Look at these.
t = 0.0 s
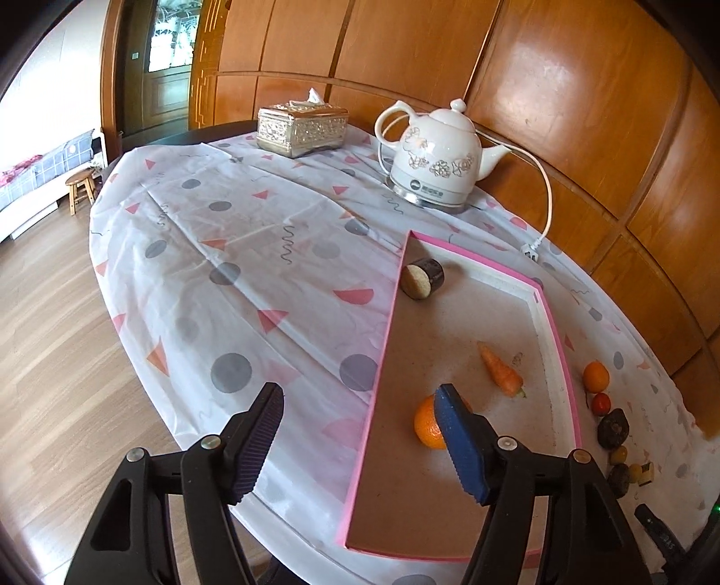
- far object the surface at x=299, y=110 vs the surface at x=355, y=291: The surface at x=299, y=110
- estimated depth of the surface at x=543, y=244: 43.2 cm
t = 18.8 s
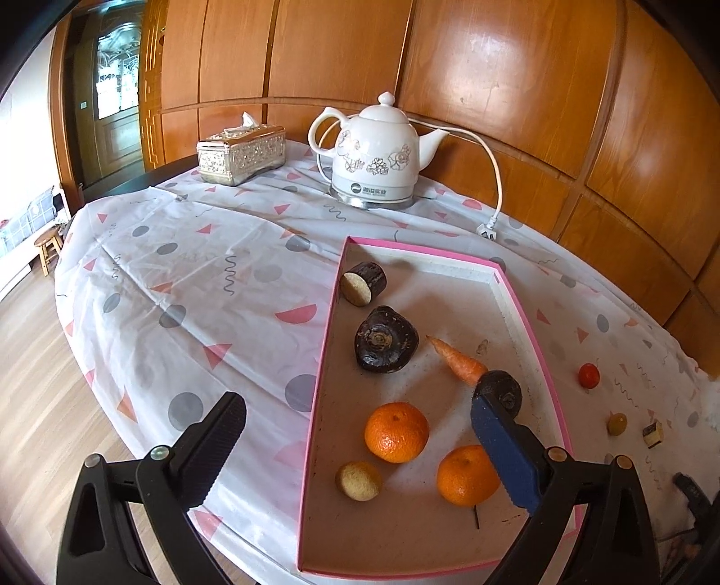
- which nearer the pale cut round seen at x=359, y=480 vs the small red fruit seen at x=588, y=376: The pale cut round
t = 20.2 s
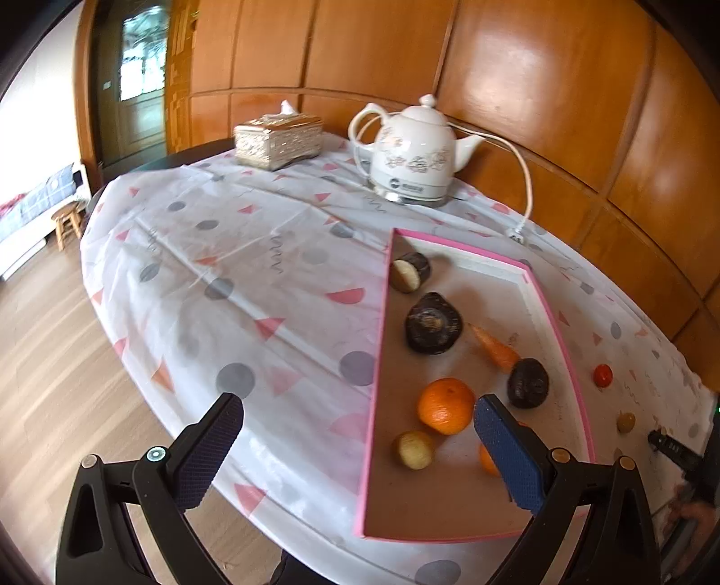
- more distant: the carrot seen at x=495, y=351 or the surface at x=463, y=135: The surface at x=463, y=135
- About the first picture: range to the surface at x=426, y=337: 23.6 cm
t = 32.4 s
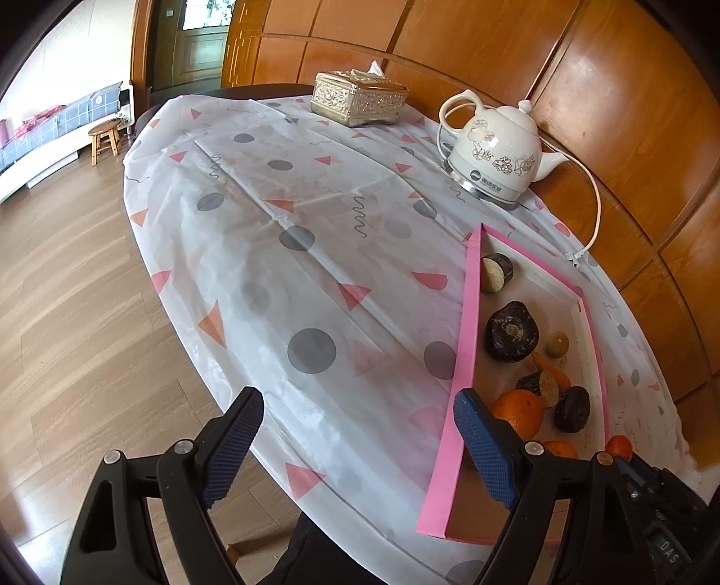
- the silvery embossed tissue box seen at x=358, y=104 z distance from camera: 39.6 cm
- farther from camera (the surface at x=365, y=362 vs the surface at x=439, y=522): The surface at x=365, y=362
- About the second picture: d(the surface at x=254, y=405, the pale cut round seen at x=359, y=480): 9.2 cm
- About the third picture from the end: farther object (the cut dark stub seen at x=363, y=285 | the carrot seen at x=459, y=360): The cut dark stub
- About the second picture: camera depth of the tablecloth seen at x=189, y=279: 26.1 cm
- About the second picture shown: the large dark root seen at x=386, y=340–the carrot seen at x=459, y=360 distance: 6.1 cm
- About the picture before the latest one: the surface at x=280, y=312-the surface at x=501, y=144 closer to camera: The surface at x=280, y=312
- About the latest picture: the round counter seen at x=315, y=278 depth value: 20.5 cm
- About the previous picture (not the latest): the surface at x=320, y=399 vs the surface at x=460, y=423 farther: The surface at x=320, y=399
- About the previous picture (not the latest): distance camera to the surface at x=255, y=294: 24.3 cm
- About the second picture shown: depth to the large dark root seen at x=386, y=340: 20.3 cm
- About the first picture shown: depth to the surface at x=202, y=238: 26.0 cm
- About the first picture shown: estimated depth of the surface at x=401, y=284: 26.3 cm
